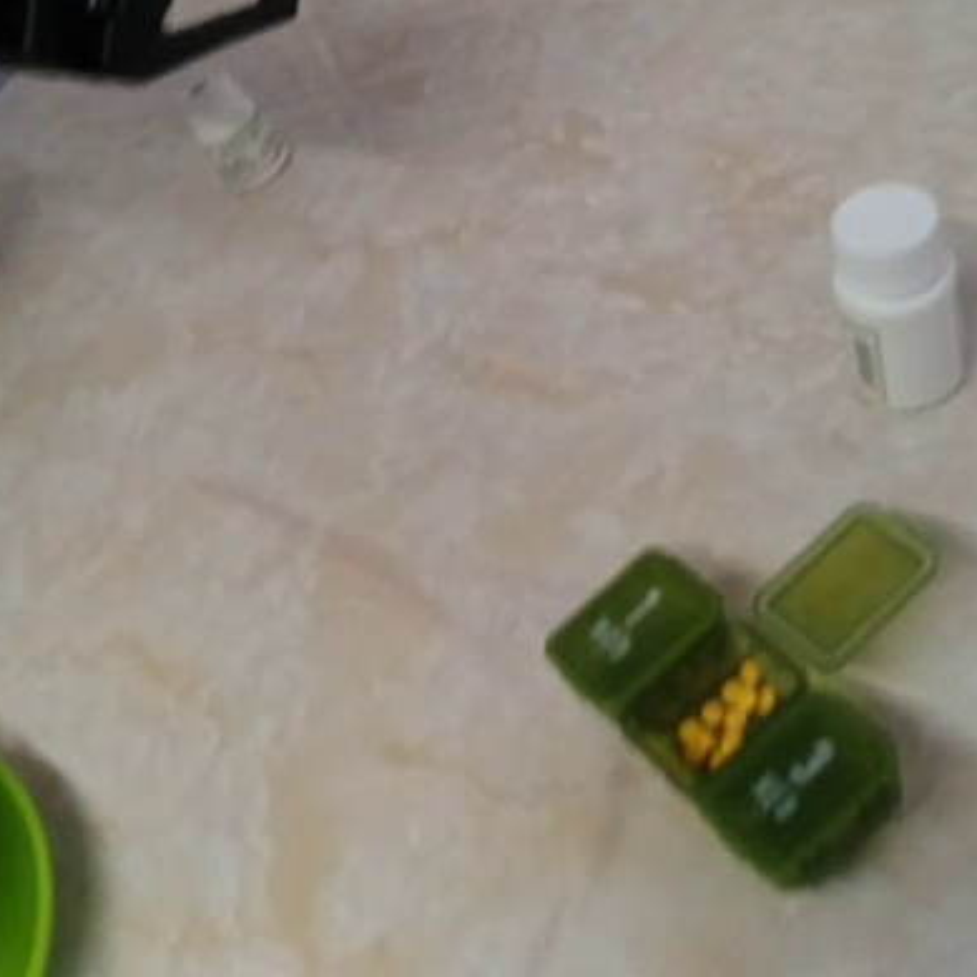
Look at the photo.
Hit the small white pill bottle at 892,254 sideways toward the nearest side edge of the frame. Which way is that, right or left?
right
Which side of the small white pill bottle at 892,254 do I nudge, left or right, so it ends up closer to the middle of the image?
right
